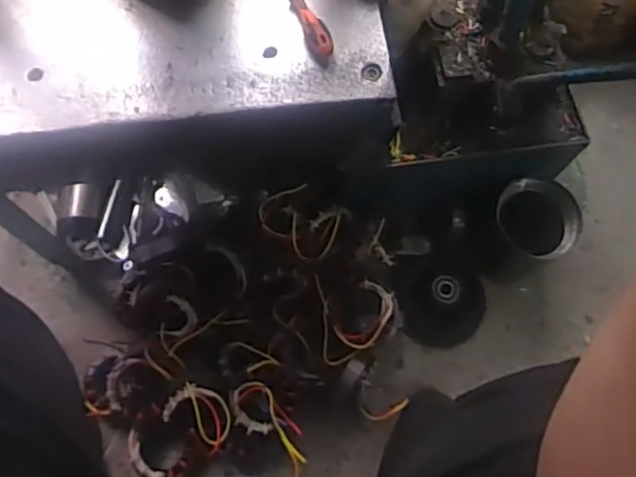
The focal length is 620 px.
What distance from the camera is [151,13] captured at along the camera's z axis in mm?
621

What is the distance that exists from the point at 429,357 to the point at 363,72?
0.544 meters

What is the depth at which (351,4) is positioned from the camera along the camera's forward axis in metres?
0.632

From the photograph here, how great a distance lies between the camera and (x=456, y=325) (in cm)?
99.3

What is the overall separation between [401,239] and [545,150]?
259 millimetres

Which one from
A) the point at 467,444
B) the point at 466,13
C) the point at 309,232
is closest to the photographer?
the point at 467,444

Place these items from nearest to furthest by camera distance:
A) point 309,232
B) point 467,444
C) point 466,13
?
point 467,444 < point 466,13 < point 309,232

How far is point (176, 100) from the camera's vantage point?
593mm

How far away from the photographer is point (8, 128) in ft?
1.913

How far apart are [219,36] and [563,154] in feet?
1.637

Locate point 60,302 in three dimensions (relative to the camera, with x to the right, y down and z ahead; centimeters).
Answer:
(-38.5, 8.6, 98.7)

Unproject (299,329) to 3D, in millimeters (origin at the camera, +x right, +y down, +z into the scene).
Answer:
(-23, 117, 896)

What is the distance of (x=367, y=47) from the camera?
24.21 inches

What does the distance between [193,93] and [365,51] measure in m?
0.176

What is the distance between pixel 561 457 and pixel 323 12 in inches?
18.00

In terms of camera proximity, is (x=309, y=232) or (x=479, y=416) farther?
(x=309, y=232)

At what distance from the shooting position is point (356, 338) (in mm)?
884

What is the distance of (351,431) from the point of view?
951mm

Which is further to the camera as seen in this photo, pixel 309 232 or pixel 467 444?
pixel 309 232

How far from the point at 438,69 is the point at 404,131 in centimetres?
9.6

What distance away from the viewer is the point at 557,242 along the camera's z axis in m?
0.902

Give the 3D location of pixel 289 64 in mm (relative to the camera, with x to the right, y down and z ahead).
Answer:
(-28, -178, 610)
